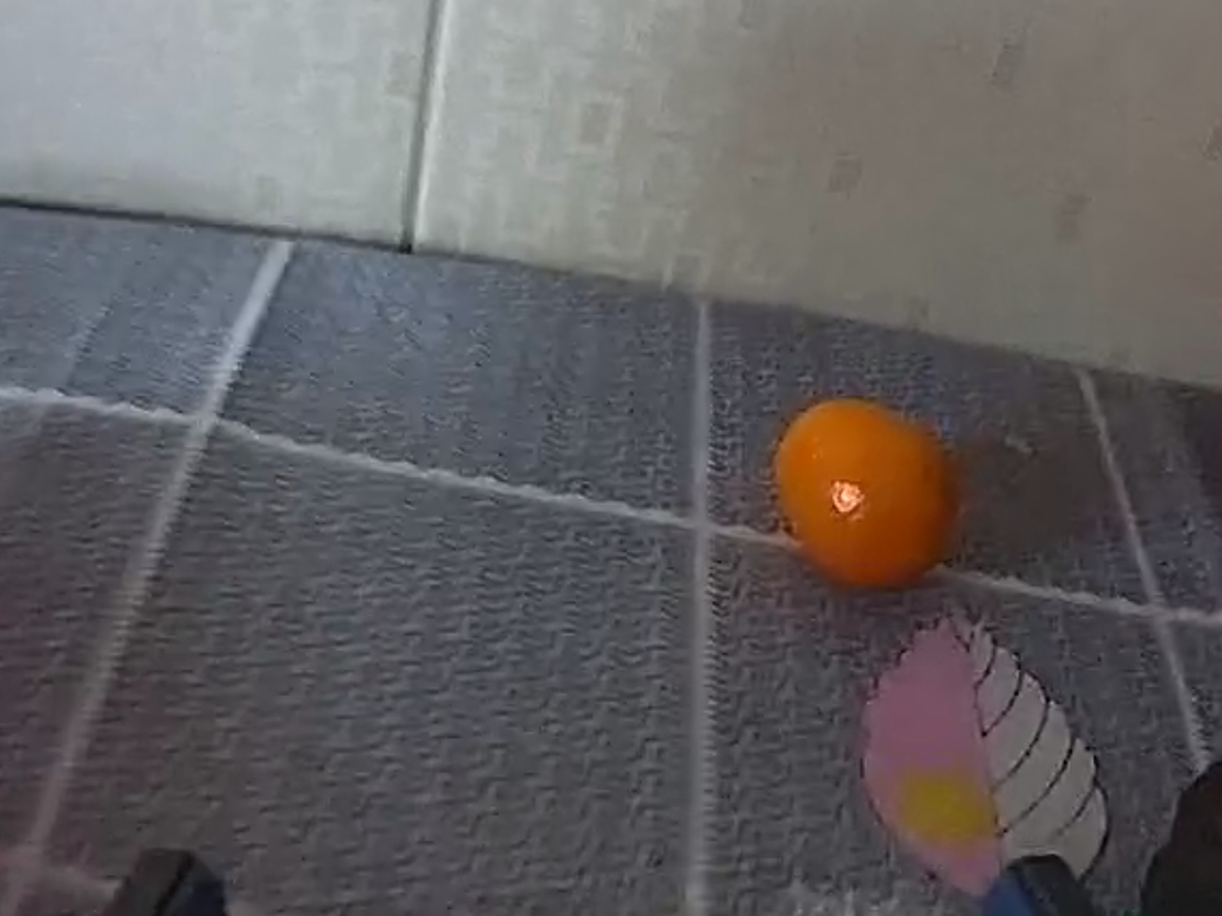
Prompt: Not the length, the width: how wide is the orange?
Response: Width-wise, the orange comes in at 35 mm.

